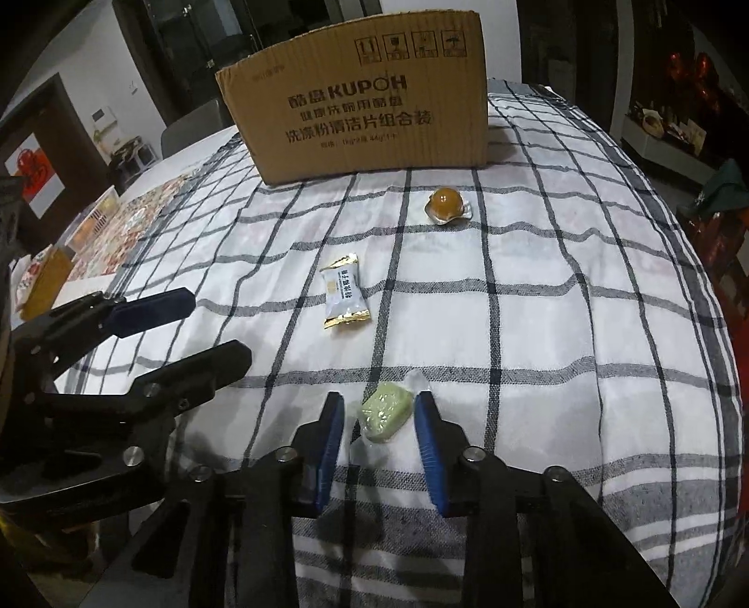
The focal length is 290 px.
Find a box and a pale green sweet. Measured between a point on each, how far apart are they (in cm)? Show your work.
Box: pixel (380, 91), depth ≈ 17.7 cm
Pale green sweet: pixel (386, 410), depth ≈ 12.8 cm
Offset in the image plane ≈ 22.4 cm
Depth offset = 17.7 - 12.8 = 4.9 cm
Distance = √(offset in the image plane² + depth offset²) = √(22.4² + 4.9²) = 22.9 cm
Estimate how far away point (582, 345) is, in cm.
12.7
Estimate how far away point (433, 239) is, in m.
0.190
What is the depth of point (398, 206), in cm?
21.8
